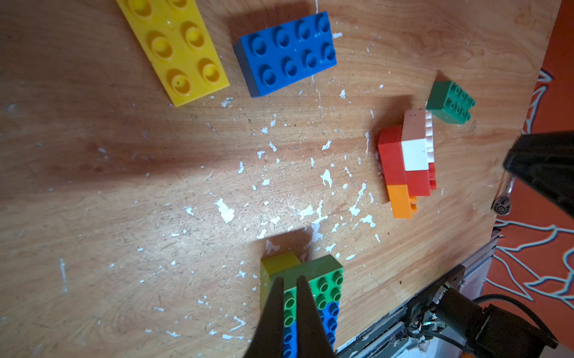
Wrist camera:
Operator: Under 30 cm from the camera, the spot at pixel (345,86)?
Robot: yes
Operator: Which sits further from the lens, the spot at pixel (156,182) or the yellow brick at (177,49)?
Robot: spot at pixel (156,182)
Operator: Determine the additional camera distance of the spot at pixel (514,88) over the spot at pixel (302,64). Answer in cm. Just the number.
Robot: 22.5
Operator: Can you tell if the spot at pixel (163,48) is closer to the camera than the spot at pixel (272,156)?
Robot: yes
